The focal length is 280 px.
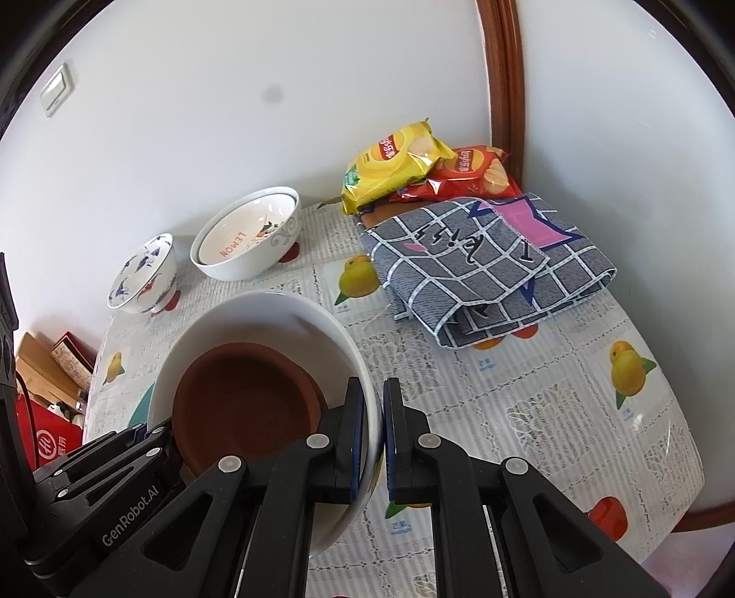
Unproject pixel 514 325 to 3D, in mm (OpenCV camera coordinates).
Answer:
(146, 12, 267)

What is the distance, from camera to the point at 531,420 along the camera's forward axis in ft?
0.704

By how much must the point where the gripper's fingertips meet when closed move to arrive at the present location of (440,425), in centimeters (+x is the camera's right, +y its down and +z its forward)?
(5.8, 6.2, 10.5)

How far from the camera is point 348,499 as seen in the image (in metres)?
0.065

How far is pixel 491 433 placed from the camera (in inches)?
8.65

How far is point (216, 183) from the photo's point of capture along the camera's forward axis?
426 millimetres

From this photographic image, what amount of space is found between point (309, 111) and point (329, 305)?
1.131 ft

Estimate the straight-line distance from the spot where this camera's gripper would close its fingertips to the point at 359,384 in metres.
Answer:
0.027

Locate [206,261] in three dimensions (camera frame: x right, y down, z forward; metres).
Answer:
(-0.262, -0.082, 0.386)

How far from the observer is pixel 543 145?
0.404 metres

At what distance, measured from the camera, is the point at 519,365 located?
0.249 meters

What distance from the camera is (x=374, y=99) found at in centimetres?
39.7

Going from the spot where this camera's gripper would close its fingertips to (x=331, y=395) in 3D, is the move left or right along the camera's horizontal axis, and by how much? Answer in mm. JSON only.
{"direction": "left", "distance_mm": 20}

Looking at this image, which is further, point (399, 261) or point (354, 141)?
point (354, 141)

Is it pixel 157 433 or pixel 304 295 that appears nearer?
pixel 157 433

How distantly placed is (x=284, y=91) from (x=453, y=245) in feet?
1.238

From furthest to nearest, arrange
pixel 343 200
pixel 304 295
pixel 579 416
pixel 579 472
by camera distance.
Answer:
pixel 343 200 > pixel 304 295 > pixel 579 416 > pixel 579 472

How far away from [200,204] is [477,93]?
23.30 inches

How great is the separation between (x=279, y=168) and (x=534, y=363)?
0.500m

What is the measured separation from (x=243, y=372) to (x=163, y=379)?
0.053m

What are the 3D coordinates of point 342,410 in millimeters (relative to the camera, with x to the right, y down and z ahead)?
(-11, 35, 98)

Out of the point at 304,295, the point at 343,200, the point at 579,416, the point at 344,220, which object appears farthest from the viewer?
the point at 344,220

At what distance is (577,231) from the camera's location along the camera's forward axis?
282 mm

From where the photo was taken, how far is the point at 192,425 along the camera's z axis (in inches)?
4.10

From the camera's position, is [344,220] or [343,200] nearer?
[343,200]

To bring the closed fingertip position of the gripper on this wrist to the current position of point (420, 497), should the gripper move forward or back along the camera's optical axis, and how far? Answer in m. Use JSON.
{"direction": "back", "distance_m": 0.064}

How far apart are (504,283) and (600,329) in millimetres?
133
